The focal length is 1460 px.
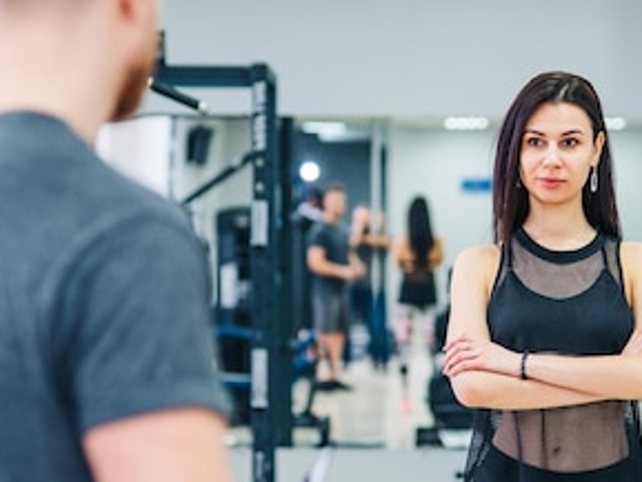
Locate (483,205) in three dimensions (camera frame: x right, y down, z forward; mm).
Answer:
(790, -174, 7076)

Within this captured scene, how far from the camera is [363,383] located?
24.0ft

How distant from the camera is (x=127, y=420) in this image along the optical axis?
997 mm

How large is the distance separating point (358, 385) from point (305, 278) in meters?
0.60

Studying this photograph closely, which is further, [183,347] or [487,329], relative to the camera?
[487,329]

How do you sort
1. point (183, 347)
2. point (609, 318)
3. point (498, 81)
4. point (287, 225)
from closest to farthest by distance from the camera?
point (183, 347)
point (609, 318)
point (287, 225)
point (498, 81)

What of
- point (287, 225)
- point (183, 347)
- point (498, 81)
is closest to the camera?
point (183, 347)

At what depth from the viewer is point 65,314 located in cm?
101

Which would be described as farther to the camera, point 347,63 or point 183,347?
point 347,63

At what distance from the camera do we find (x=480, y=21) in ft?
23.2

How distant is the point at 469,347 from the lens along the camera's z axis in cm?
238

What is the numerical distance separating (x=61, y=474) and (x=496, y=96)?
6209mm

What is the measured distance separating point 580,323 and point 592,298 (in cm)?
5

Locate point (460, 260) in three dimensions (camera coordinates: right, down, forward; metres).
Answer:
(0.24, 0.03, 2.47)

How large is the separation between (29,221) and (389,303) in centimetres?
670

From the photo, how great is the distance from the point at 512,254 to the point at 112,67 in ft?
4.61

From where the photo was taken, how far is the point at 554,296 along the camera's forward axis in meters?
2.40

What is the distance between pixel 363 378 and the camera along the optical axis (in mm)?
7323

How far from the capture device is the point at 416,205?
7677 millimetres

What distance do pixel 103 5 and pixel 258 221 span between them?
3.44 meters

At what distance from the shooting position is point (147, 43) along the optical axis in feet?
3.80

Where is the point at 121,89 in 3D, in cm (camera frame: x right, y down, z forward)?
(-15, -12, 115)
